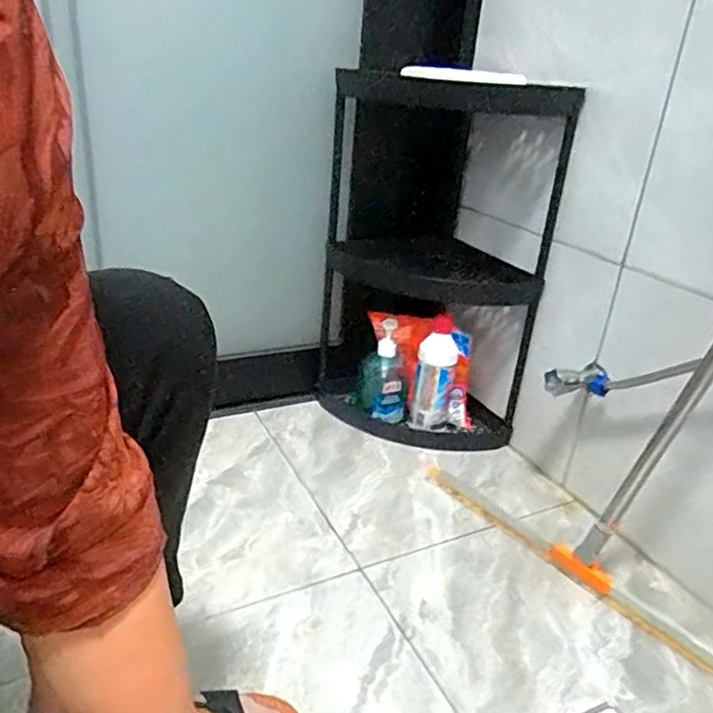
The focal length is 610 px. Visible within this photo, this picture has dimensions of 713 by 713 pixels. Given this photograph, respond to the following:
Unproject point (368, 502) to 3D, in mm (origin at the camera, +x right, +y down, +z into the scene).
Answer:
(17, 210, 878)

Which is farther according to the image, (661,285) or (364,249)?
(364,249)

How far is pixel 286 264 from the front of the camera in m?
1.053

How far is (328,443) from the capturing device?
3.337 ft

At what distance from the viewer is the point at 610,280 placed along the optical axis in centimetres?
81.2

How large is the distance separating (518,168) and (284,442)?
56.5 centimetres

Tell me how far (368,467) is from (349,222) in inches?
15.64

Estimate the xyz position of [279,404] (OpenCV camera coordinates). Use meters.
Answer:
(-0.137, 0.086, 1.099)

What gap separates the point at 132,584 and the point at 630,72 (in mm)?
785

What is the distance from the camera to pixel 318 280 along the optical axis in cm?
103.6

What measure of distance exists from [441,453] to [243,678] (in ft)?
1.558

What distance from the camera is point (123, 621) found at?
307 mm

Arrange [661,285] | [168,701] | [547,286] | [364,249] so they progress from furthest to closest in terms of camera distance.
1. [364,249]
2. [547,286]
3. [661,285]
4. [168,701]

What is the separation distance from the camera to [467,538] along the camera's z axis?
81.9 cm

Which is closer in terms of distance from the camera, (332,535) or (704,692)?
(704,692)

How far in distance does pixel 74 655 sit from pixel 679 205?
742 mm

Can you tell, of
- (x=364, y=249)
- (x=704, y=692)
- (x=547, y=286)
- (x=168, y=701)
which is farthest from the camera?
(x=364, y=249)

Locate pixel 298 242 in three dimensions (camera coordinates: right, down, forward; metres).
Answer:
(-0.098, -0.192, 1.032)

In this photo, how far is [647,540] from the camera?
0.809m

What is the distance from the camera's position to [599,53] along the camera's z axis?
30.38 inches

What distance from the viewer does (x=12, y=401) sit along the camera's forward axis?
0.786 ft

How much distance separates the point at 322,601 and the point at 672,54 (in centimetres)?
75.3

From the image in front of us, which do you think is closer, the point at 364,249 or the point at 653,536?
the point at 653,536
